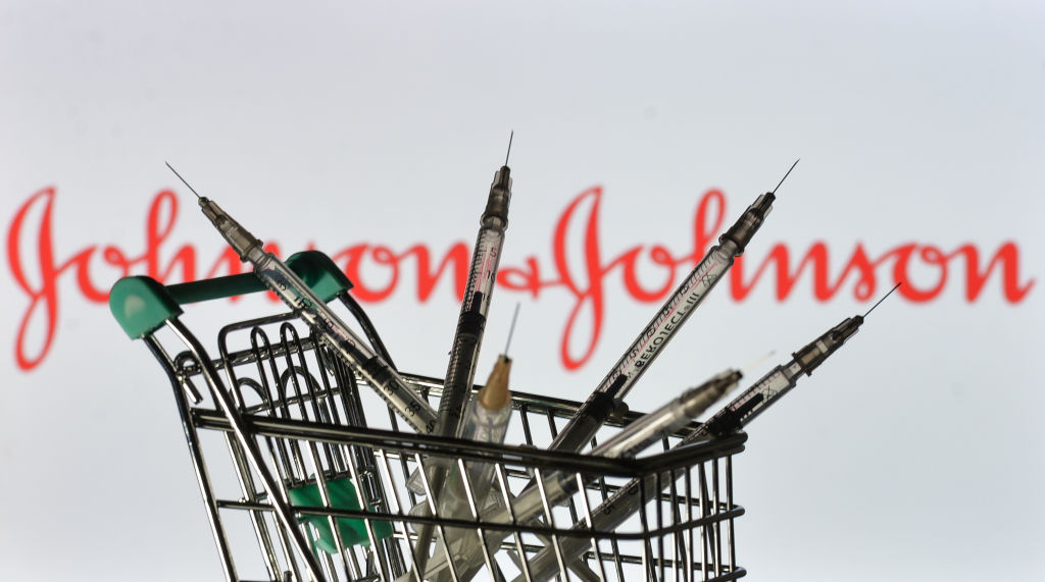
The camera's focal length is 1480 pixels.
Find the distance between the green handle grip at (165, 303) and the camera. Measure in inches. About 13.5 inches
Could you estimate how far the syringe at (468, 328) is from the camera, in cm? About 37.8 centimetres
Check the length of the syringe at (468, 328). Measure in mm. About 113 millimetres
